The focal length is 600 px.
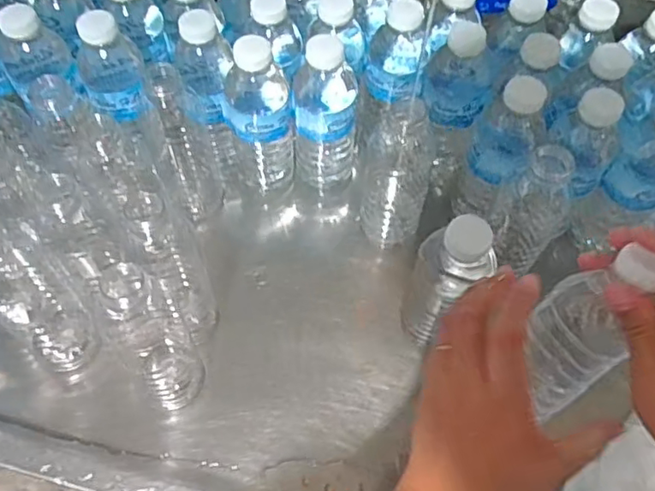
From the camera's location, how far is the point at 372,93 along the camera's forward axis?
58.0cm

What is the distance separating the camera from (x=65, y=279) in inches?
20.25

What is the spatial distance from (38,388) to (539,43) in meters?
0.542

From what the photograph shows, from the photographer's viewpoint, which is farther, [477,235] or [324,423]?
[324,423]

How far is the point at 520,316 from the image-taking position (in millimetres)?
324

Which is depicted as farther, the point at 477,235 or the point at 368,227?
the point at 368,227

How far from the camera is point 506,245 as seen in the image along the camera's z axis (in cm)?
50.4

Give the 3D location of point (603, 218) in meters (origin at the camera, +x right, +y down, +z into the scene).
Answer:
(0.249, -0.024, 0.538)

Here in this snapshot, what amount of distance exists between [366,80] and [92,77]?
0.831ft

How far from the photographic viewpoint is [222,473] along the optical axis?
0.479 metres

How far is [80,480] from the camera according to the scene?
47.3 cm

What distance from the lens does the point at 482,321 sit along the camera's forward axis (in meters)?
0.342

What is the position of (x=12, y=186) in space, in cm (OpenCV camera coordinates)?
(-24.2, -4.5, 45.6)

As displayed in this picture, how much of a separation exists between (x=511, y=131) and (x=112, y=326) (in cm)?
39.1

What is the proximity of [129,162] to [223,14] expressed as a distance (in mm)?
171

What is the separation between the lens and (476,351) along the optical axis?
333 millimetres

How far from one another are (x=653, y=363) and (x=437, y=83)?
319 mm

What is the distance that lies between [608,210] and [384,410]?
267 millimetres

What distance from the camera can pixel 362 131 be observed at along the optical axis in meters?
0.607

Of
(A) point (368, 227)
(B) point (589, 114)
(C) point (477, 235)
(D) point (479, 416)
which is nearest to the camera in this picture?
(D) point (479, 416)

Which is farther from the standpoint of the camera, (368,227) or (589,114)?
(368,227)

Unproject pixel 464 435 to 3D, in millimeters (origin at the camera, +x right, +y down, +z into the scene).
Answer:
(74, 104, 323)

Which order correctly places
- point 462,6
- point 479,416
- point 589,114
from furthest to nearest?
point 462,6 > point 589,114 > point 479,416
